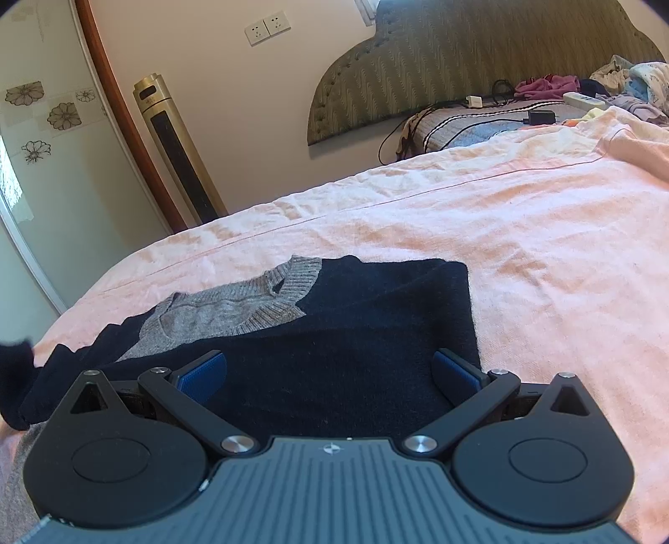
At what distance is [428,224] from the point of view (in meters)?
0.249

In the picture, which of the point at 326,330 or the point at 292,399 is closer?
the point at 292,399

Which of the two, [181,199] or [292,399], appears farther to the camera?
[181,199]

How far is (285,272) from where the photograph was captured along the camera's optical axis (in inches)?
10.34

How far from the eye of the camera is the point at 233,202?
49.36 inches

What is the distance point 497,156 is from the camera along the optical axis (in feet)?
1.081

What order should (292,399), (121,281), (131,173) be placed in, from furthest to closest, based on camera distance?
(131,173), (121,281), (292,399)

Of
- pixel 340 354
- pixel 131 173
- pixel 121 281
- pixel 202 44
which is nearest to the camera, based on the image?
pixel 340 354

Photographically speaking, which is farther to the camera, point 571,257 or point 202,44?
point 202,44

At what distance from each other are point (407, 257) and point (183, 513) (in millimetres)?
217

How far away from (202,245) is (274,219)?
0.413 feet

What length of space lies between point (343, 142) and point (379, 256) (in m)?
1.010

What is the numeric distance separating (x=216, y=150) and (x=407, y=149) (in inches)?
29.53

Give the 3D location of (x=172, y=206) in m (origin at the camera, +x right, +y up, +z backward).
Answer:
(-0.754, 0.345, -1.302)

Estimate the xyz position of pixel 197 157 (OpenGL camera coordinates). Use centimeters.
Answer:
(-50.7, 45.9, -102.9)

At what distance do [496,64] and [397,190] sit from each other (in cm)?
103.0

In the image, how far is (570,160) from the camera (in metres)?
0.249

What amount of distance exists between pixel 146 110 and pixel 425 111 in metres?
1.004

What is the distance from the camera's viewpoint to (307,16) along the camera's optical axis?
2.788 ft

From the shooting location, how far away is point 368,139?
1098 millimetres

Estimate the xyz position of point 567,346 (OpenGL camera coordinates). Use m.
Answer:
(0.110, -0.031, -0.113)

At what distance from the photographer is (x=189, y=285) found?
340 mm

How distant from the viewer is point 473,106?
2.565ft
